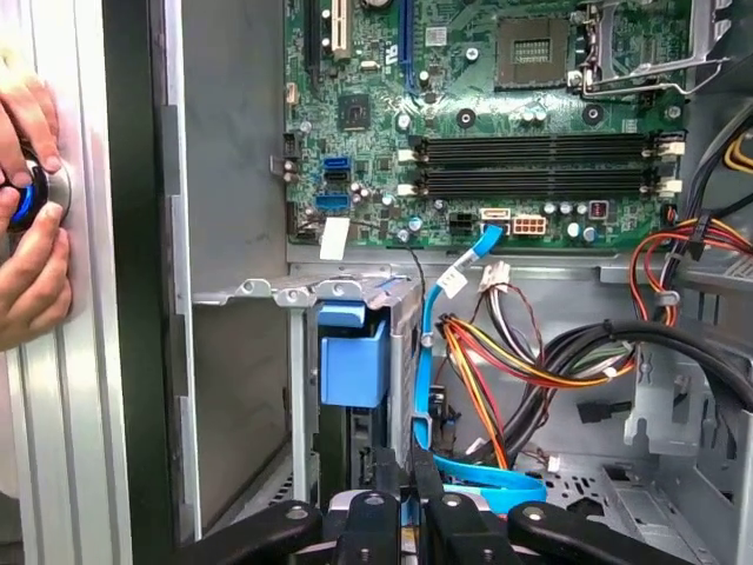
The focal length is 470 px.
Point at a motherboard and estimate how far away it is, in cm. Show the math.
Position in the image: (445, 118)
Endpoints: (286, 125), (682, 125)
Apparent size = 682 - 286 = 396 px
Actual size ~ 24.6 cm
Distance from the camera = focal length * actual size / apparent size = 470 * 24.6 / 396 = 29.2 cm
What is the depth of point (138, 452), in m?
0.179
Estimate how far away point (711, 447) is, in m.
0.239
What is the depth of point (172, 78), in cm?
16.8
